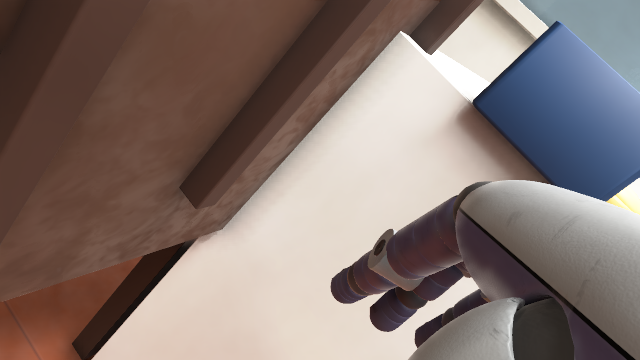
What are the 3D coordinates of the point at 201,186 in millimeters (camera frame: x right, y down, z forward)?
(-115, 6, 459)

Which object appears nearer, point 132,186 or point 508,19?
point 132,186

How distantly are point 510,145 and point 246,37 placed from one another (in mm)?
310

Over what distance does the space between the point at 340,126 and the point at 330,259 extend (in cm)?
17.3

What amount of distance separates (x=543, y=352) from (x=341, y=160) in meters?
0.524

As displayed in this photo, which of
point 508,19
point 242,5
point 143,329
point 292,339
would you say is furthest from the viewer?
point 508,19

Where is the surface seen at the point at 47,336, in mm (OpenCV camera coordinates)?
(-553, 318, 959)

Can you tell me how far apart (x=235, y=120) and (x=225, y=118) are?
0.040 feet

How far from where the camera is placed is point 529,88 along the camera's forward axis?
0.464 m

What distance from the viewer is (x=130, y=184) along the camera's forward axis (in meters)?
0.401

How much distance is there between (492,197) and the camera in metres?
0.113

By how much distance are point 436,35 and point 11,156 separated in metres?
0.465

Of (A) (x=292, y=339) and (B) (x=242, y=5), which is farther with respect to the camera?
(A) (x=292, y=339)

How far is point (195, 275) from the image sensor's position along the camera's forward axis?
0.720m

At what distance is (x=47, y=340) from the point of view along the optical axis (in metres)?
0.954

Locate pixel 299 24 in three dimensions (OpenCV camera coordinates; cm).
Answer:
(-1.7, -12.5, 38.1)

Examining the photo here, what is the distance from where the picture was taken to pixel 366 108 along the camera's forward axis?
0.571 meters

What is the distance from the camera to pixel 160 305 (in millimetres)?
760

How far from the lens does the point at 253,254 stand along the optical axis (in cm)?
66.8

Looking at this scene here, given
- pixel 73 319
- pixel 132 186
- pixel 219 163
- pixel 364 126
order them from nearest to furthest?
pixel 132 186, pixel 219 163, pixel 364 126, pixel 73 319

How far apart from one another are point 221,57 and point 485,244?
11.14 inches

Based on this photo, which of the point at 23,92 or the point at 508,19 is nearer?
the point at 23,92

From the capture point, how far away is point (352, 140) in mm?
583
